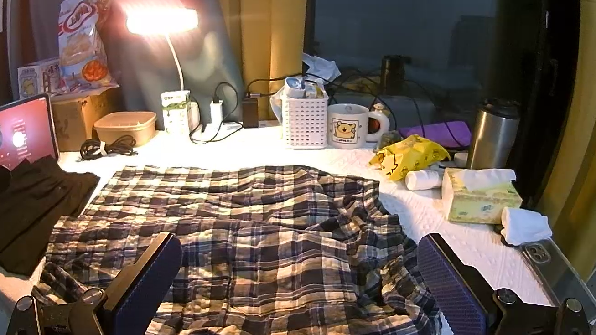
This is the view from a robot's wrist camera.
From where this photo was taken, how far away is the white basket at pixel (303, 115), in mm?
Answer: approximately 587 mm
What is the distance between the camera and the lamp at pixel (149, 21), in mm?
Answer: approximately 471 mm
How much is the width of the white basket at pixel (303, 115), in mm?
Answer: approximately 95 mm
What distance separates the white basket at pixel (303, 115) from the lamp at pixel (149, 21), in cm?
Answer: approximately 39.2 cm
